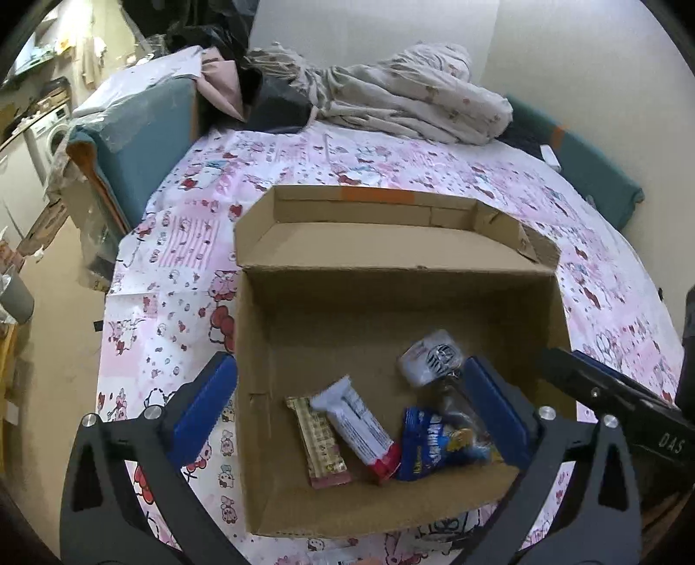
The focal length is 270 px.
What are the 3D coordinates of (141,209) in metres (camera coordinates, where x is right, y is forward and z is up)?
(-0.362, 0.353, 0.120)

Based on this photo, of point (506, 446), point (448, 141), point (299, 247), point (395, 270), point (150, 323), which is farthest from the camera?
point (448, 141)

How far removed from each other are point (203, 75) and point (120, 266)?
0.618m

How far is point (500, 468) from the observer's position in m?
0.171

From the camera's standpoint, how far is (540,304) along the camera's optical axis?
0.728 feet

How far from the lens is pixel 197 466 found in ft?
0.590

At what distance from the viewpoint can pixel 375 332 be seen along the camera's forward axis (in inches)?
10.37

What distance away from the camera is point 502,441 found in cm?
6.5

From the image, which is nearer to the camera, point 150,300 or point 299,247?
point 299,247

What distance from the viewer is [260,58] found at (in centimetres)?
67.9

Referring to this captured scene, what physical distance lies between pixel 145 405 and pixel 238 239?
22.3 cm

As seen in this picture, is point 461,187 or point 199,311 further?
point 461,187

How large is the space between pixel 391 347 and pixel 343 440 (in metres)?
0.104

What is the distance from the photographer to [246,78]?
65.9 centimetres

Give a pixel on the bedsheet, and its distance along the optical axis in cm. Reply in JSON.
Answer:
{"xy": [182, 269], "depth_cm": 32.3}

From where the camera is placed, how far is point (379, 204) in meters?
0.339

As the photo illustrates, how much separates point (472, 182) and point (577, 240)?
1.085 feet

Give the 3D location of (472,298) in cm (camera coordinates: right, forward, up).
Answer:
(12.7, 25.4, -2.1)
